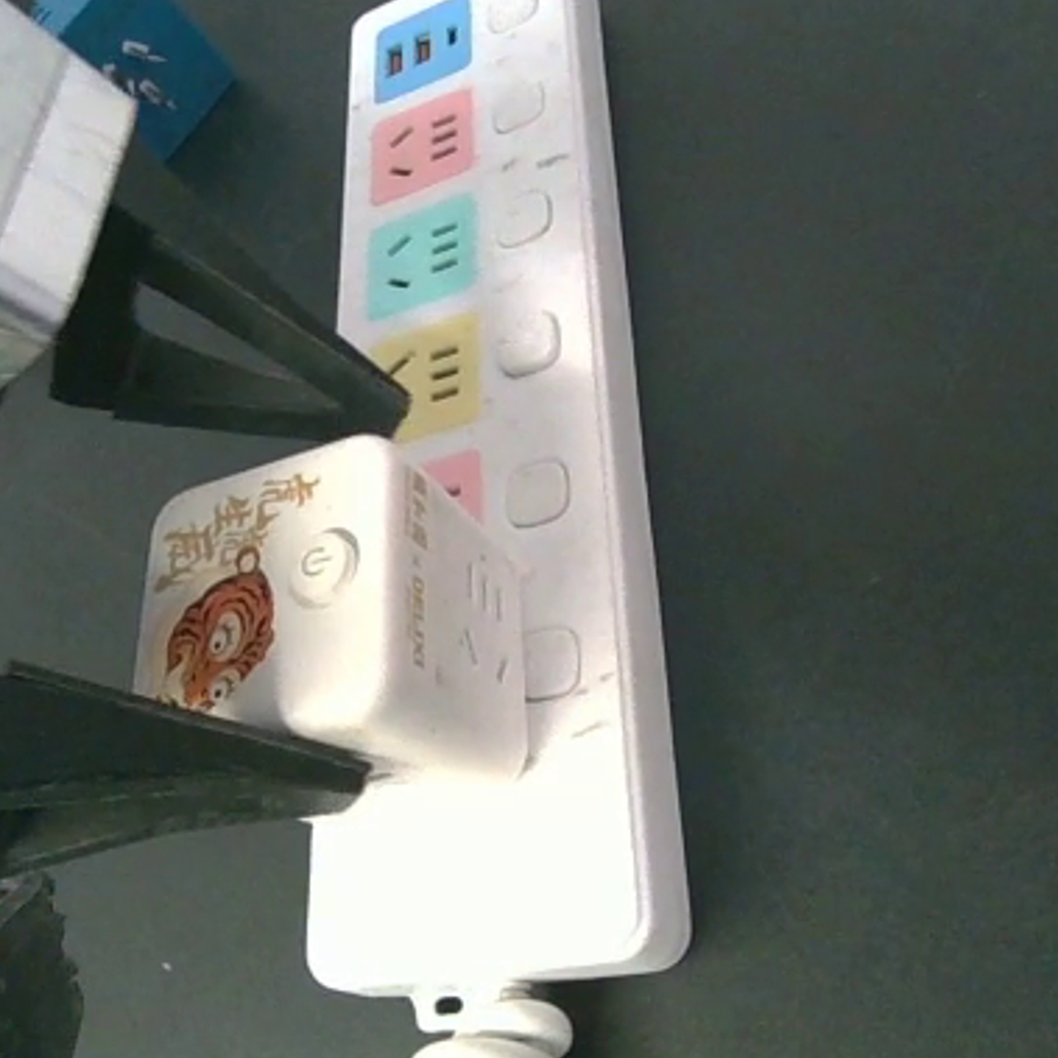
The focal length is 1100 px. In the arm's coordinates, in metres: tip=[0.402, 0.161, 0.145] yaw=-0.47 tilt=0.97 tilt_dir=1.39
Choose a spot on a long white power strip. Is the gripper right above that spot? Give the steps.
Long white power strip: pixel (456, 889)
Where the gripper would land: (847, 1028)
Offset right in the picture: about -0.070 m
Offset up in the picture: about 0.026 m
Picture right, in the arm's axes = (cos(yaw), sin(yaw)) = (cos(-0.47), sin(-0.47)) = (0.892, -0.453)
Picture up, in the arm's axes = (-sin(yaw), cos(yaw)) = (0.453, 0.892)
Move = offset right * picture right + offset up * picture up = -0.070 * (0.892, -0.453) + 0.026 * (0.453, 0.892) = (-0.051, 0.055) m
Goal = tip + move = (0.402, 0.161) + (-0.051, 0.055) = (0.351, 0.216) m
Distance to move = sqrt((-0.051)^2 + 0.055^2) = 0.075 m
Lined up (within 0.02 m)? 0.075 >= 0.02, so no
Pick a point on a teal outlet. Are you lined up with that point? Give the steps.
Teal outlet: pixel (425, 252)
Where the gripper would land: (847, 1028)
Offset right in the picture: about -0.087 m
Offset up in the picture: about 0.195 m
Picture right, in the arm's axes = (cos(yaw), sin(yaw)) = (cos(-0.47), sin(-0.47)) = (0.892, -0.453)
Picture up, in the arm's axes = (-sin(yaw), cos(yaw)) = (0.453, 0.892)
Move = offset right * picture right + offset up * picture up = -0.087 * (0.892, -0.453) + 0.195 * (0.453, 0.892) = (0.011, 0.213) m
Goal = tip + move = (0.402, 0.161) + (0.011, 0.213) = (0.413, 0.374) m
Distance to move = sqrt(0.011^2 + 0.213^2) = 0.213 m
Lined up (within 0.02 m)? 0.213 >= 0.02, so no
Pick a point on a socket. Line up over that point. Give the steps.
Socket: pixel (425, 143)
Where the gripper would land: (847, 1028)
Offset right in the picture: about -0.090 m
Offset up in the picture: about 0.236 m
Picture right, in the arm's axes = (cos(yaw), sin(yaw)) = (cos(-0.47), sin(-0.47)) = (0.892, -0.453)
Picture up, in the arm's axes = (-sin(yaw), cos(yaw)) = (0.453, 0.892)
Move = offset right * picture right + offset up * picture up = -0.090 * (0.892, -0.453) + 0.236 * (0.453, 0.892) = (0.027, 0.251) m
Goal = tip + move = (0.402, 0.161) + (0.027, 0.251) = (0.429, 0.412) m
Distance to move = sqrt(0.027^2 + 0.251^2) = 0.252 m
Already lined up (within 0.02 m)? 0.252 >= 0.02, so no
